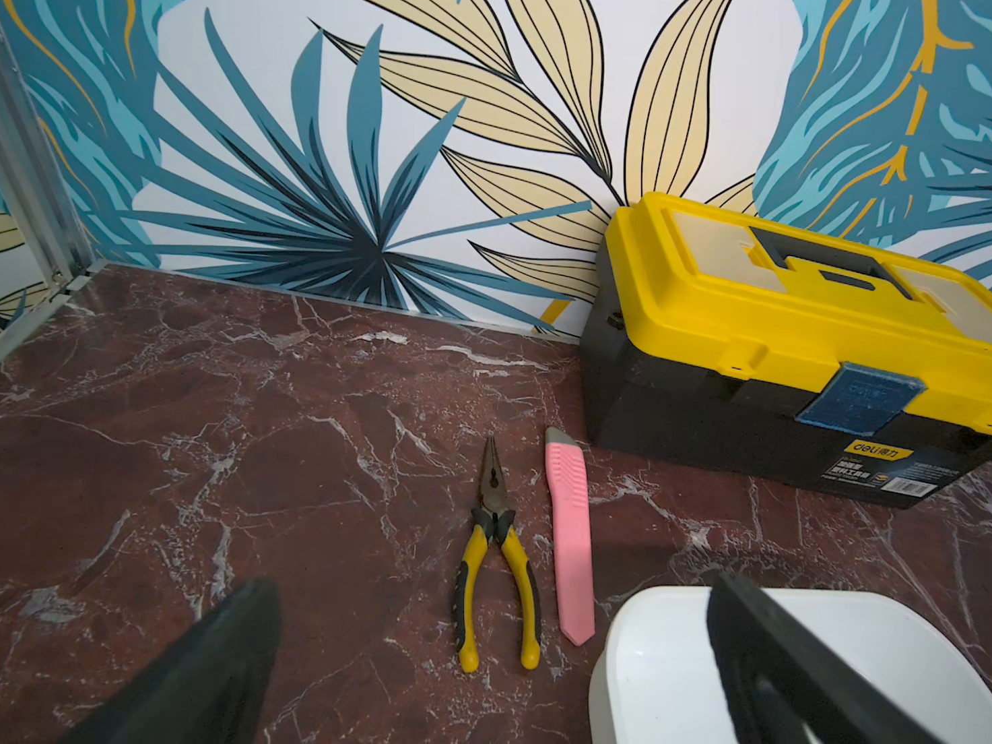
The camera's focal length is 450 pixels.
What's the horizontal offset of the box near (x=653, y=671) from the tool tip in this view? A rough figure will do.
Right: 11 centimeters
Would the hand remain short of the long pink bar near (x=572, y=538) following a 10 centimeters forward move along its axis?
Yes
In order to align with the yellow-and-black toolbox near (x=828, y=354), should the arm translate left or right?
Right
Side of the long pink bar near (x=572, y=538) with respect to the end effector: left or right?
Right
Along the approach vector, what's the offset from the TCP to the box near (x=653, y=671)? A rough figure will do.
11 centimeters
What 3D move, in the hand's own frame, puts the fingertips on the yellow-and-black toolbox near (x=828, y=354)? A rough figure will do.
Right: 24 centimeters, down: 7 centimeters and forward: 22 centimeters
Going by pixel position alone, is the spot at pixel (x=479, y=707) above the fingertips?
No
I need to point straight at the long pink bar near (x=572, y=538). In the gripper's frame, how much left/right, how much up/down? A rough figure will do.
Right: 6 centimeters and down: 19 centimeters
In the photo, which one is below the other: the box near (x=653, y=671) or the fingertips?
The box near (x=653, y=671)
